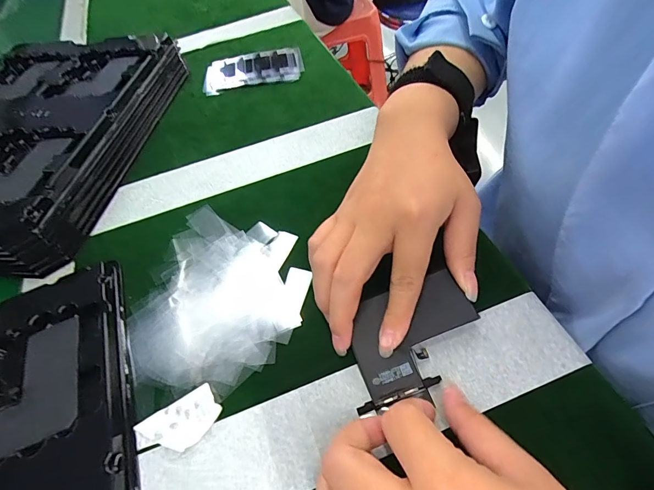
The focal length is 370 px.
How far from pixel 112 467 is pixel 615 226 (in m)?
0.285

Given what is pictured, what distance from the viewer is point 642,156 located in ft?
0.526

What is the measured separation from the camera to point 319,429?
205 millimetres

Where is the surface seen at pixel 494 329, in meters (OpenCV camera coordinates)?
(0.103, 0.052, 0.226)

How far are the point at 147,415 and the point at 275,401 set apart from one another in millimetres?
77

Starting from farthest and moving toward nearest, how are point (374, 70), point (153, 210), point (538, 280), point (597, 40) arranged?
1. point (374, 70)
2. point (153, 210)
3. point (538, 280)
4. point (597, 40)

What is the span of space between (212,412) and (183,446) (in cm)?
2.2

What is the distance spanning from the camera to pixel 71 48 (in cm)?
41.9

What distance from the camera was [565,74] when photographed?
0.651 ft

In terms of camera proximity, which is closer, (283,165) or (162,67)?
(283,165)

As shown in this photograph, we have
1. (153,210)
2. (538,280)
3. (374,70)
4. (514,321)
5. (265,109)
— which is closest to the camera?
(514,321)

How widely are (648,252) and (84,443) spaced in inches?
11.90

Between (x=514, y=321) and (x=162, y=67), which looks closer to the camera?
(x=514, y=321)

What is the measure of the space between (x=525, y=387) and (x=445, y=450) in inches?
3.48

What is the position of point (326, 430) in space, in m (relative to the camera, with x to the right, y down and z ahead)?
(0.000, 0.103, 0.204)

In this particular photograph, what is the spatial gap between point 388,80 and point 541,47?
1.323 meters

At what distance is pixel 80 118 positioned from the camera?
1.124 feet

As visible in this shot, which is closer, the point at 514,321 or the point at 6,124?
the point at 514,321

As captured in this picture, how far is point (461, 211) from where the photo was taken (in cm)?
22.5

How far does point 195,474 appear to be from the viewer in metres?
0.199

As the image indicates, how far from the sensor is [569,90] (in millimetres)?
197

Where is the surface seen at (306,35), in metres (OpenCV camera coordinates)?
(-0.028, -0.280, 0.490)

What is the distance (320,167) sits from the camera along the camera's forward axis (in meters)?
0.333
